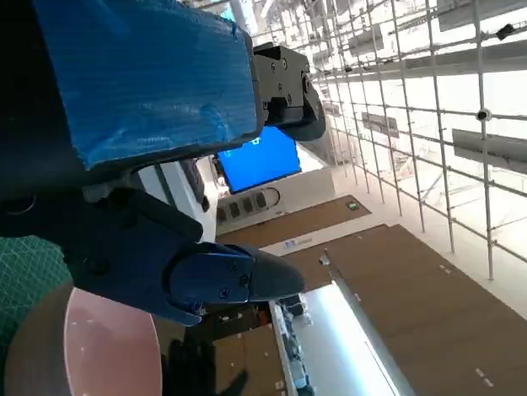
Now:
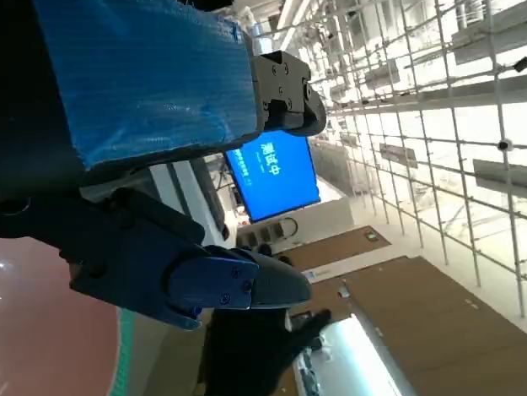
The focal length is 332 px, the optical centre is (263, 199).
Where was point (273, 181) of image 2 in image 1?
[254, 152]
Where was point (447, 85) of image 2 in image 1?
[430, 53]
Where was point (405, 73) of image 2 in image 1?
[389, 40]
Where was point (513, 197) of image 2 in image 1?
[489, 166]
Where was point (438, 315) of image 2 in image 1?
[413, 280]
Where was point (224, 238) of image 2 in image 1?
[204, 210]
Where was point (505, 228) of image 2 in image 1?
[479, 196]
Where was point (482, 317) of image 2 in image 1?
[454, 281]
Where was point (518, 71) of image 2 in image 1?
[501, 39]
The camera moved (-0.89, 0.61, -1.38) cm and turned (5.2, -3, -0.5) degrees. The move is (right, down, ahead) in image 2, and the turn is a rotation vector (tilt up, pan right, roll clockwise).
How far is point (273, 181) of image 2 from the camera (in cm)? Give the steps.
Match in image 1: (254, 152)
Lens distortion: small
Corrected for the turn = (254, 152) rotated by (-5.2, 3, 0.5) degrees = (272, 182)
Disparity in x = 272 - 273 = -1 px, too small to triangulate
Estimated depth ~ 135.4 cm
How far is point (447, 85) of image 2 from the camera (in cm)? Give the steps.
Match in image 1: (430, 53)
Lens distortion: small
Corrected for the turn = (430, 53) rotated by (-5.2, 3, 0.5) degrees = (447, 86)
Disparity in y = 86 - 85 = 1 px, too small to triangulate
Estimated depth ~ 311.4 cm
